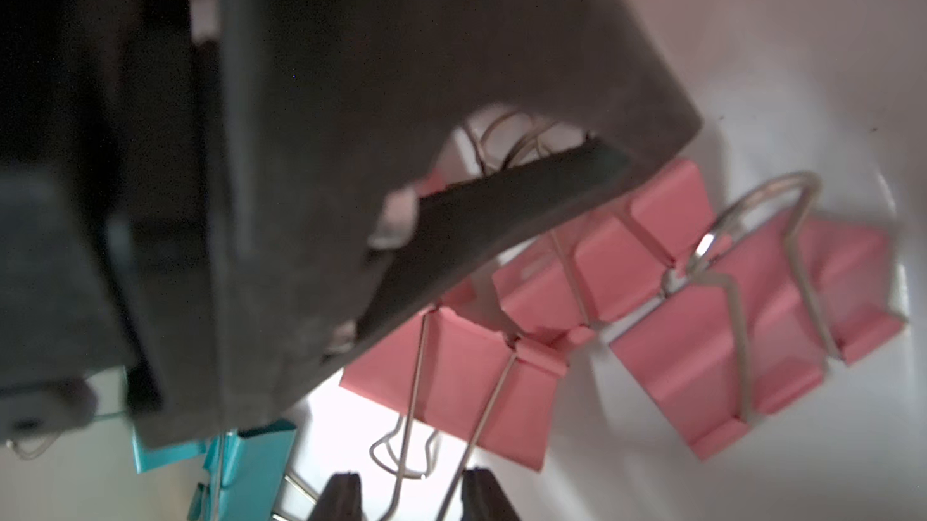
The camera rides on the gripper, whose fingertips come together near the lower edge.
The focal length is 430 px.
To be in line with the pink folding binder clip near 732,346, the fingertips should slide sixty-seven millimetres to the right.
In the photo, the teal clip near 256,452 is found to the left of the gripper.
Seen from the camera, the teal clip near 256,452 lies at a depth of one hundred thirty millimetres.
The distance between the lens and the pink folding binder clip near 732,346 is eighty-eight millimetres.
